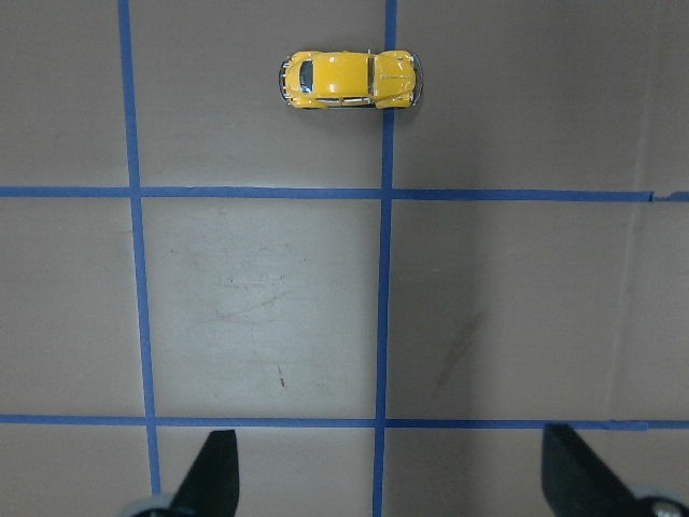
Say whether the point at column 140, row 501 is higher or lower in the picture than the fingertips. lower
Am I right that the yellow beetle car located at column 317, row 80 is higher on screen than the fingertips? yes
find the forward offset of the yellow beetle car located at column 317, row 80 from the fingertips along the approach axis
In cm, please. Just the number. 28.2
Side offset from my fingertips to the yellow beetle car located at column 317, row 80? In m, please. 0.040 left
